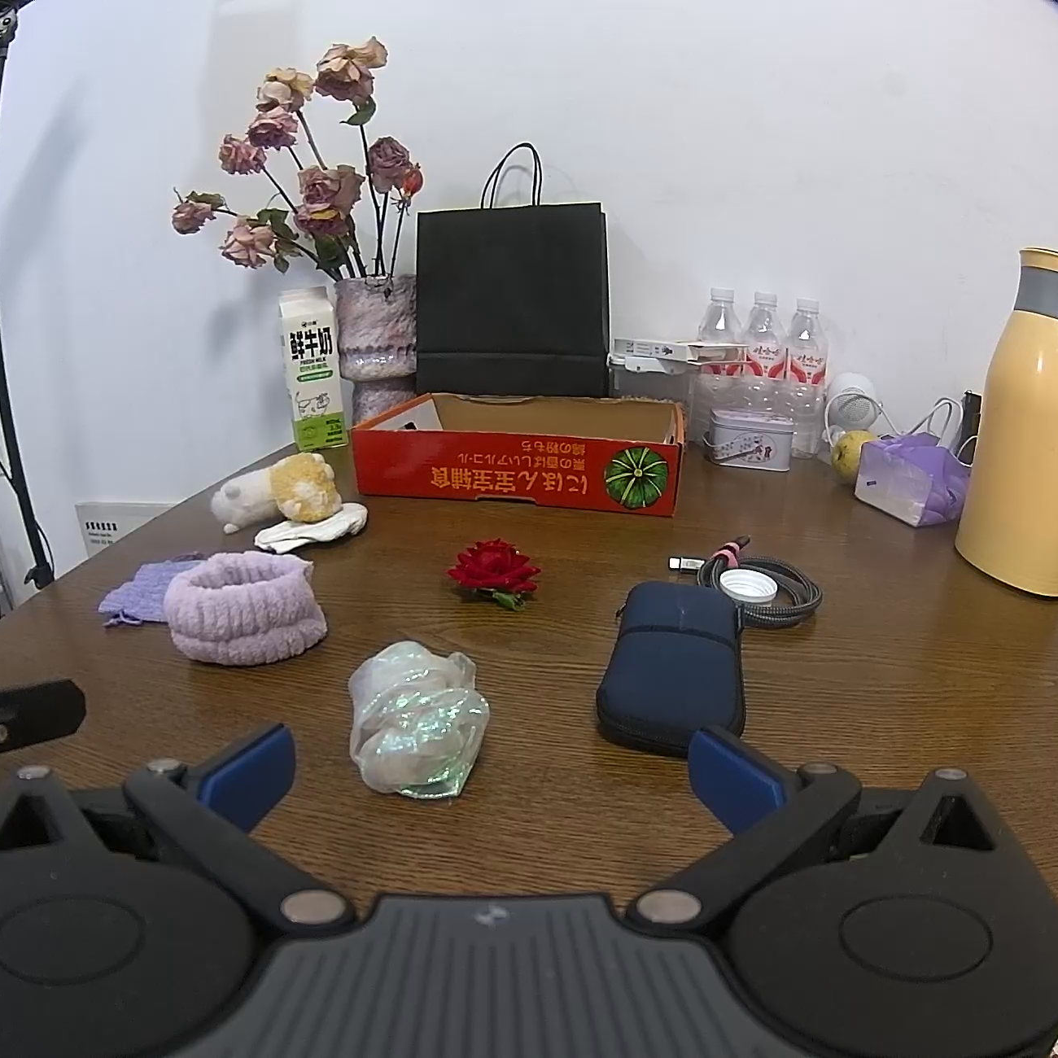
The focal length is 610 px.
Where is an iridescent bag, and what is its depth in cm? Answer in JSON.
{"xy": [414, 709], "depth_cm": 23.9}
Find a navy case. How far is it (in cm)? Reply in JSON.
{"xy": [671, 680], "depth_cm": 28.1}
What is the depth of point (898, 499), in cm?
53.8
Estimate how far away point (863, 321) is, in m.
0.68
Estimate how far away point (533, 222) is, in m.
0.66
